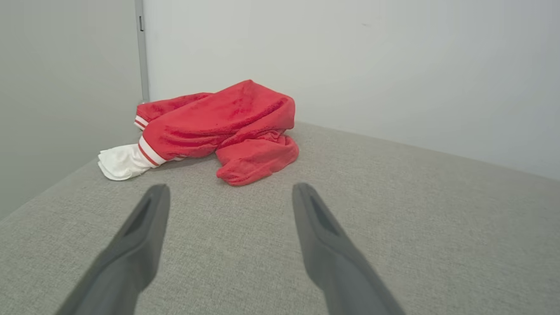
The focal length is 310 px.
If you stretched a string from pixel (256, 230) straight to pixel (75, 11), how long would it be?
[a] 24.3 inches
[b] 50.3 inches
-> a
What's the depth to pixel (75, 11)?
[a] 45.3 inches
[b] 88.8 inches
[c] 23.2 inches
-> c
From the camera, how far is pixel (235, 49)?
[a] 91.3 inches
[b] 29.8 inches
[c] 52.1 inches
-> b
